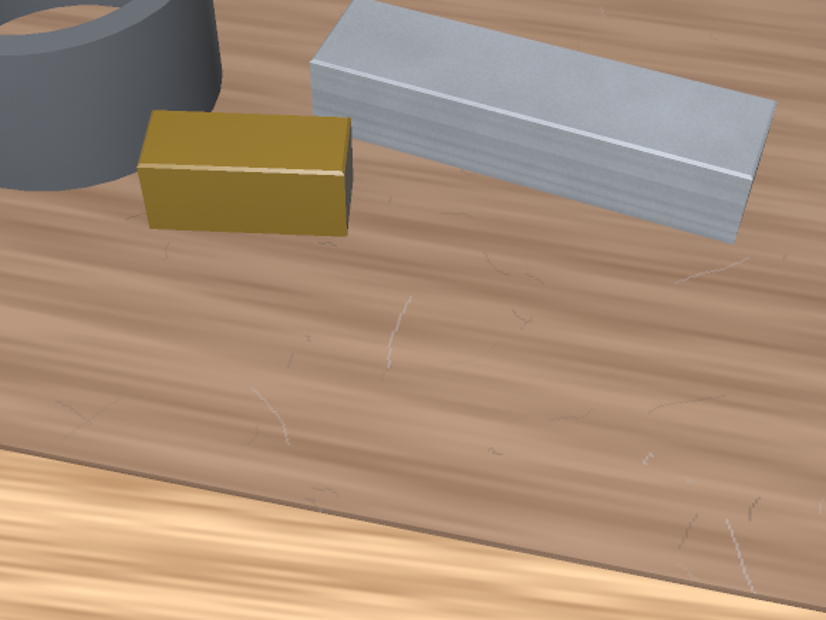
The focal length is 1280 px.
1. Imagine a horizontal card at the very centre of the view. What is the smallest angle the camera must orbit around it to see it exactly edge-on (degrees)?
50
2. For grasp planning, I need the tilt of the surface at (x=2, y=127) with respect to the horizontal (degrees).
90
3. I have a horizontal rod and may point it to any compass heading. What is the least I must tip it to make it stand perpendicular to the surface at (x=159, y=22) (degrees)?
0
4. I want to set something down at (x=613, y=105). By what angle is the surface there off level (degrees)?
0
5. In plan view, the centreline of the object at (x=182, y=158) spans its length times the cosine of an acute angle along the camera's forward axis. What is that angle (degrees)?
88
